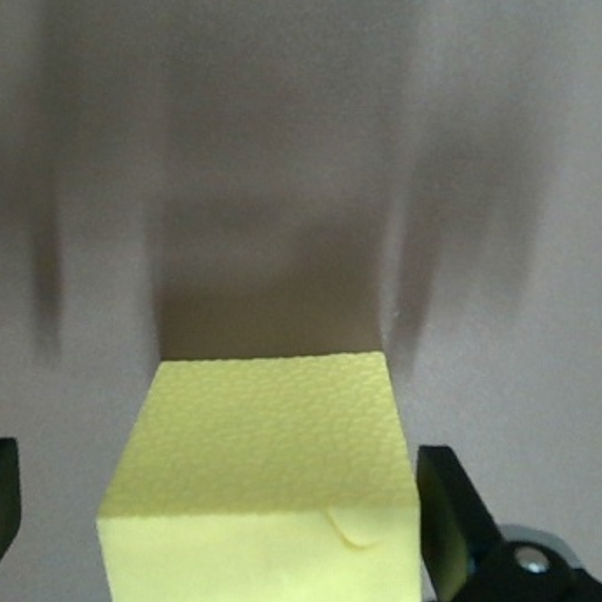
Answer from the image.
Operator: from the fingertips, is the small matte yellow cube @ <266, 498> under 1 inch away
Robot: no
